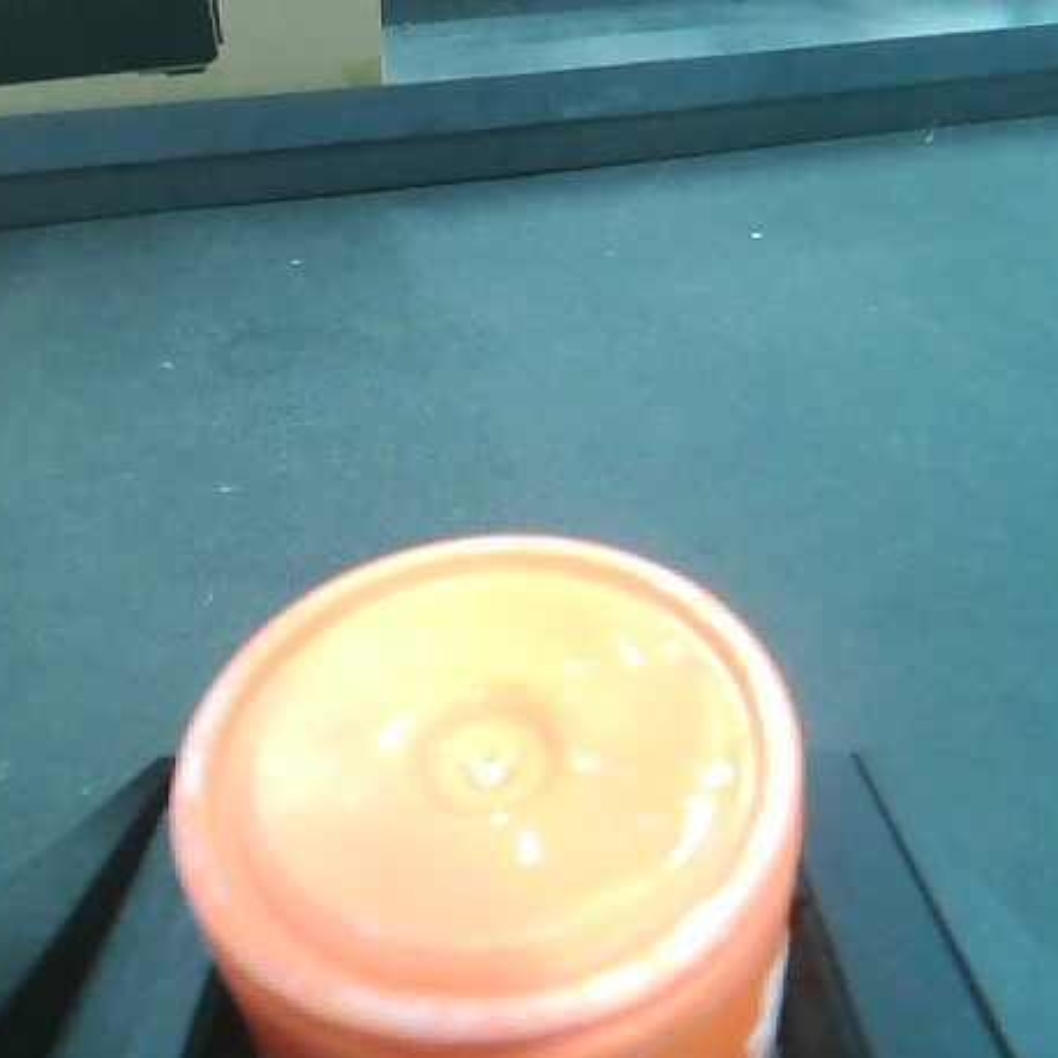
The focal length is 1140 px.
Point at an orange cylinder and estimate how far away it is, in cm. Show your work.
Location: (488, 791)
Edge pixels: (174, 822), (800, 822)
Size in the image = 800 - 174 = 626 px
True size ~ 4.6 cm
Distance from the camera = focal length * true size / size in the image = 1140 * 4.6 / 626 = 8.4 cm
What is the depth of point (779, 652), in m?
0.55
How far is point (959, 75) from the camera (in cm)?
93.2
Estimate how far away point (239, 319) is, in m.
0.73
